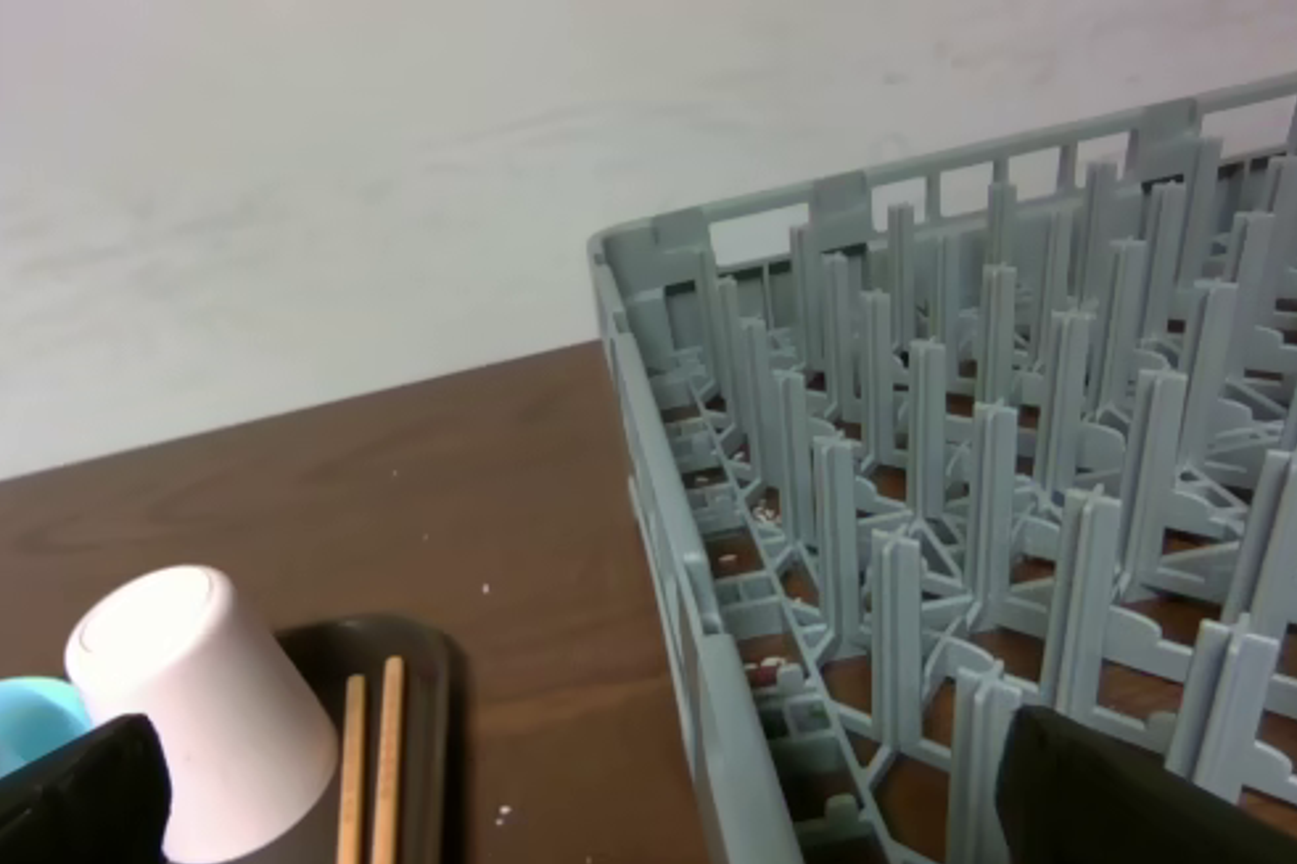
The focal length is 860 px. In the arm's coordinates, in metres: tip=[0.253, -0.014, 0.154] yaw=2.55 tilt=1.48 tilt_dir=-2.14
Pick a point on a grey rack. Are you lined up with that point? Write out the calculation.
Grey rack: at (1108, 352)
Going straight down, the gripper lands: below the image
Gap right in the image: about 0.208 m
Gap up in the image: about 0.273 m
Image right, in the arm's axes = (cos(yaw), sin(yaw)) = (cos(2.55), sin(2.55)) = (-0.830, 0.558)
Image up, in the arm's axes = (-sin(yaw), cos(yaw)) = (-0.558, -0.830)
Move = gap right * image right + gap up * image up = 0.208 * (-0.830, 0.558) + 0.273 * (-0.558, -0.830) = (-0.325, -0.111) m
Target = tip + move = (0.253, -0.014) + (-0.325, -0.111) = (-0.072, -0.125) m
Distance to move = sqrt((-0.325)^2 + (-0.111)^2) = 0.343 m
Lined up (within 0.02 m)? 0.343 >= 0.02, so no
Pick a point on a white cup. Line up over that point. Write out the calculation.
White cup: at (175, 656)
Going straight down, the gripper lands: below the image
Gap right in the image: about -0.142 m
Gap up in the image: about 0.137 m
Image right, in the arm's axes = (cos(yaw), sin(yaw)) = (cos(2.55), sin(2.55)) = (-0.830, 0.558)
Image up, in the arm's axes = (-sin(yaw), cos(yaw)) = (-0.558, -0.830)
Move = gap right * image right + gap up * image up = -0.142 * (-0.830, 0.558) + 0.137 * (-0.558, -0.830) = (0.041, -0.193) m
Target = tip + move = (0.253, -0.014) + (0.041, -0.193) = (0.294, -0.207) m
Distance to move = sqrt(0.041^2 + (-0.193)^2) = 0.197 m
Lined up already (within 0.02 m)? 0.197 >= 0.02, so no
